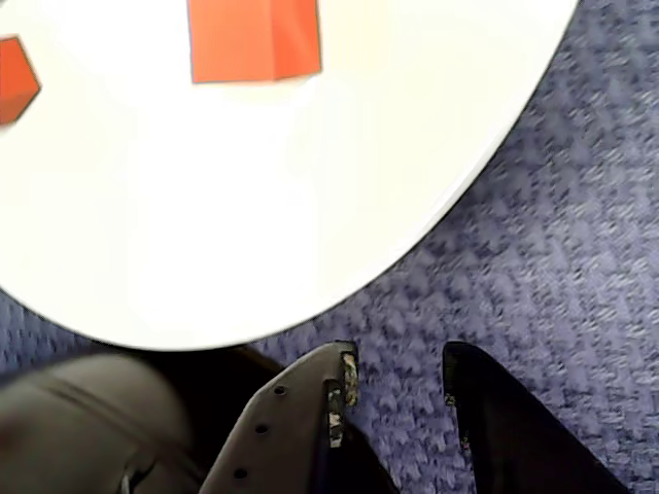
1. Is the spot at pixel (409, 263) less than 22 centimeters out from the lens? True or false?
True.
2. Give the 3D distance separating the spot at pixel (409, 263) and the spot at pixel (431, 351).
Roughly 2.5 centimeters in a straight line.
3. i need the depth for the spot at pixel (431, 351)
The depth is 14.8 centimeters.
